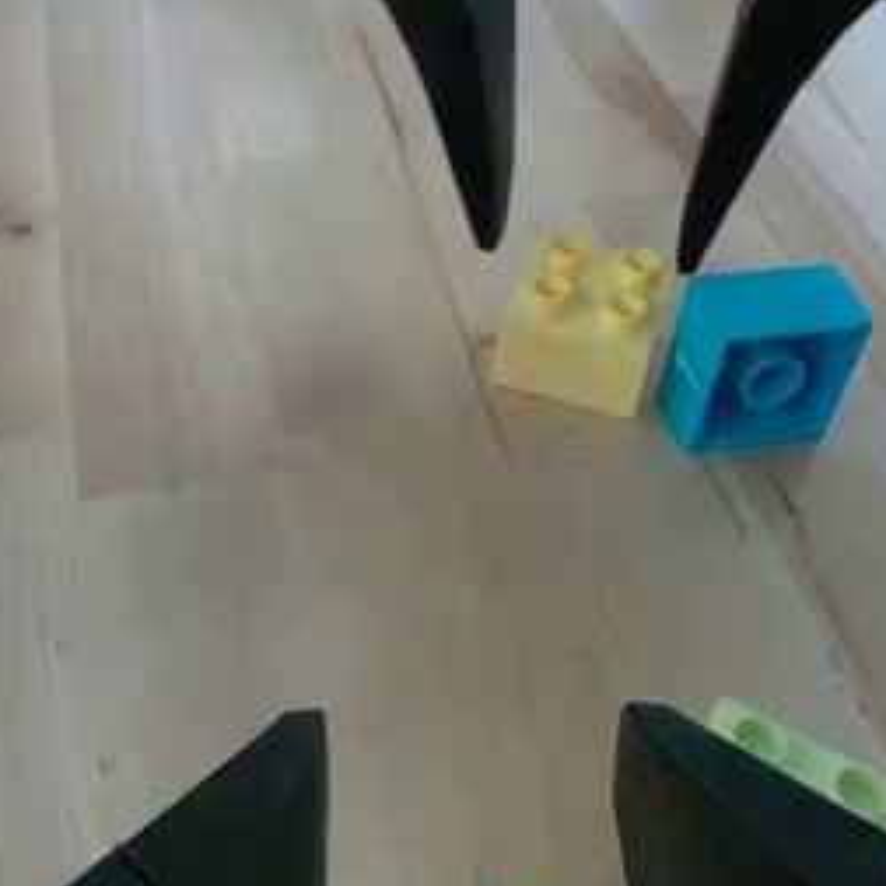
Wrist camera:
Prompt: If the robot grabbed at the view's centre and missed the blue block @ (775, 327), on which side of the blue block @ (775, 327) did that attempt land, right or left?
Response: left

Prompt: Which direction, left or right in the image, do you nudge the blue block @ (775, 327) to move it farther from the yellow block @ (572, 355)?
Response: right

